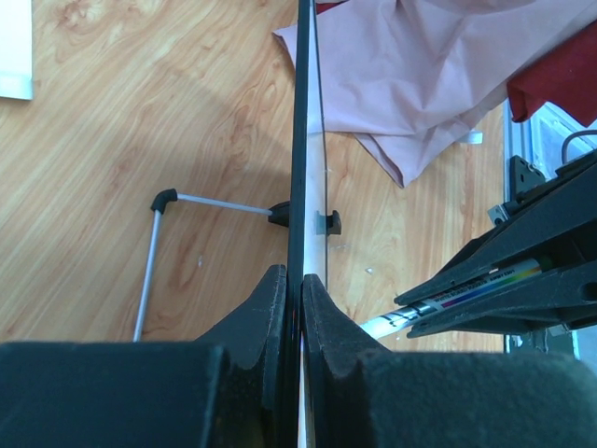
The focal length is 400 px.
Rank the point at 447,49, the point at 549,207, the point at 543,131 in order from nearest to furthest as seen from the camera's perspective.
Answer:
1. the point at 549,207
2. the point at 447,49
3. the point at 543,131

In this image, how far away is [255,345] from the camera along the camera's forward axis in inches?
3.04

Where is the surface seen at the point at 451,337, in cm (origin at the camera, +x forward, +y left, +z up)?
(42.6, -16.3, -12.1)

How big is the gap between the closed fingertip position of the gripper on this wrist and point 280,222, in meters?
0.230

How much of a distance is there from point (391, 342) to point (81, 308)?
271mm

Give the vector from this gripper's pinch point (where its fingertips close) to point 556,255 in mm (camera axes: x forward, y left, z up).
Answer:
(44, -126, 5)

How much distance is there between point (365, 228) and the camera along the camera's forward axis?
429 millimetres

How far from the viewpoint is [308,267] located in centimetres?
14.9

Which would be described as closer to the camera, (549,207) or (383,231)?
(549,207)

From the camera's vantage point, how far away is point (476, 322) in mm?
212

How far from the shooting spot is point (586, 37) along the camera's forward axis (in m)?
0.380

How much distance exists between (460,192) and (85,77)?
1.473 ft

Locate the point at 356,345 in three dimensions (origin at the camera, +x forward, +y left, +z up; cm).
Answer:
(7.9, -1.2, -2.4)

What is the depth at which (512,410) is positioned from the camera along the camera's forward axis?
0.099ft

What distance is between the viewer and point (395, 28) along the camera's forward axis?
49.6 cm

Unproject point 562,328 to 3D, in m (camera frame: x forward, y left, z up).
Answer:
(0.213, -0.141, -0.056)

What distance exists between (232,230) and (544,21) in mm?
349

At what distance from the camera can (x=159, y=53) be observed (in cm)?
39.2

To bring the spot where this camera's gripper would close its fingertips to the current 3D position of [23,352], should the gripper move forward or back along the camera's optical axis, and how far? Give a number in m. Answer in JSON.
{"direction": "back", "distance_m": 0.117}

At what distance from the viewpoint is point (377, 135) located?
478 mm

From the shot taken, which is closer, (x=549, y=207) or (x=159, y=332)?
(x=549, y=207)

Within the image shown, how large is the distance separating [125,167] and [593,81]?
438 millimetres

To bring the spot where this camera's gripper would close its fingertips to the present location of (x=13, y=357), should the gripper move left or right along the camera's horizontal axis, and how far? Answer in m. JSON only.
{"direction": "left", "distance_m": 0.021}

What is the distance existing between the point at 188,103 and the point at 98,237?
0.160 m

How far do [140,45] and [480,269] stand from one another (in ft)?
1.193

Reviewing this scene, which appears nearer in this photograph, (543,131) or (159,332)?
(159,332)

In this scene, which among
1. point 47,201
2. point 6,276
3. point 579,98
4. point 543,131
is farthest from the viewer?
point 543,131
